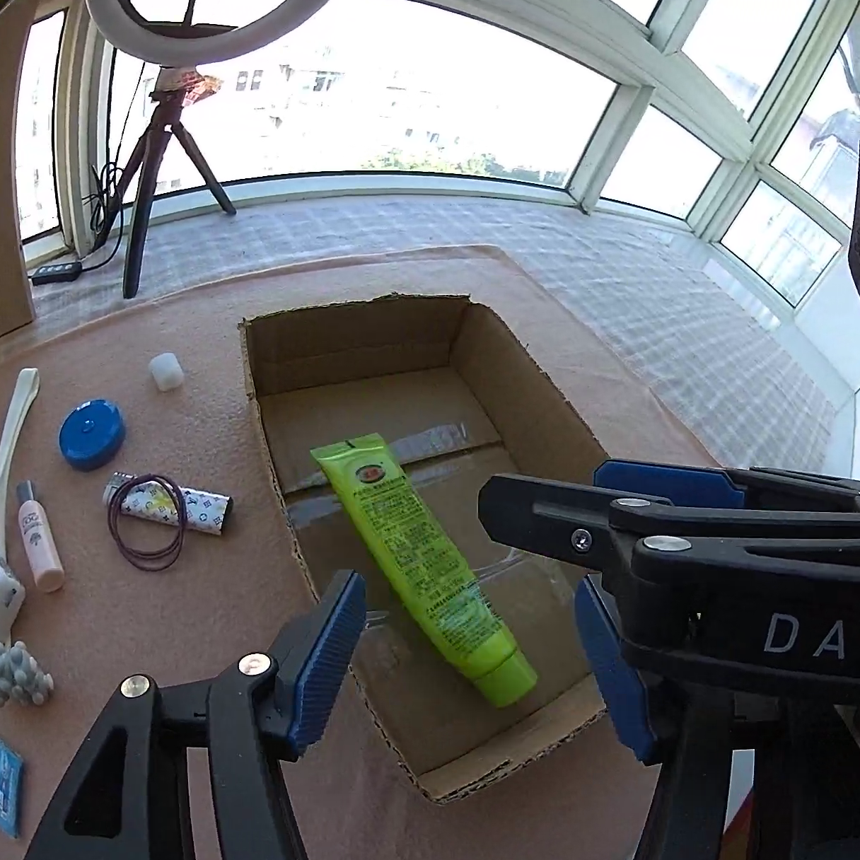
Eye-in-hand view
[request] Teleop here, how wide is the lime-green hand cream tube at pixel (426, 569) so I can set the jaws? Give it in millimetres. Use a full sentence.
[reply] Width-wise, the lime-green hand cream tube at pixel (426, 569) comes in at 36 millimetres.
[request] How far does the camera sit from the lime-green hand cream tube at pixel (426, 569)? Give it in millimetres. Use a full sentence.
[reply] As far as I can tell, the lime-green hand cream tube at pixel (426, 569) is 198 millimetres from the camera.
